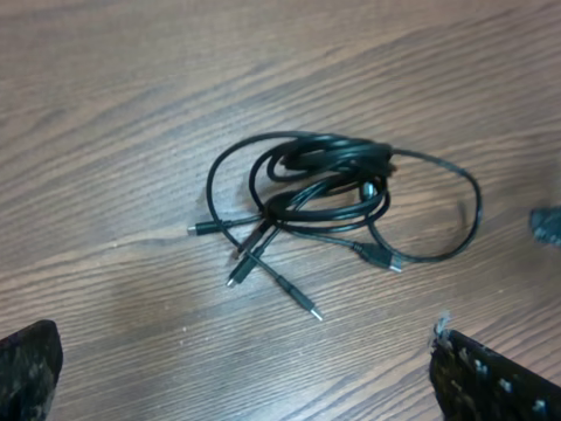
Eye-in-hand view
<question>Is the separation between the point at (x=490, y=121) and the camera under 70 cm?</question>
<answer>Yes.</answer>
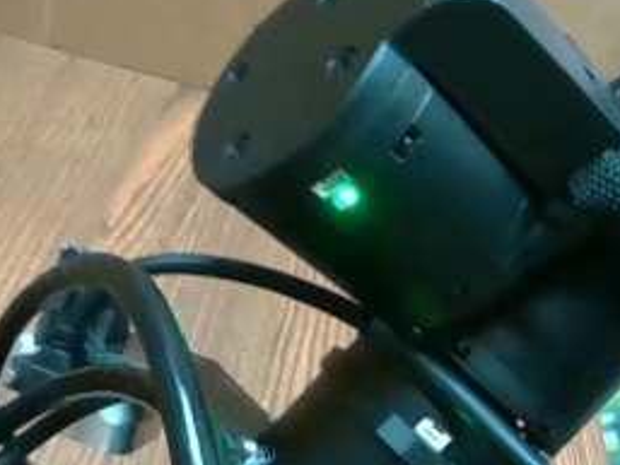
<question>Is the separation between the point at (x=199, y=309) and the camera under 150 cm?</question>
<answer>Yes.</answer>
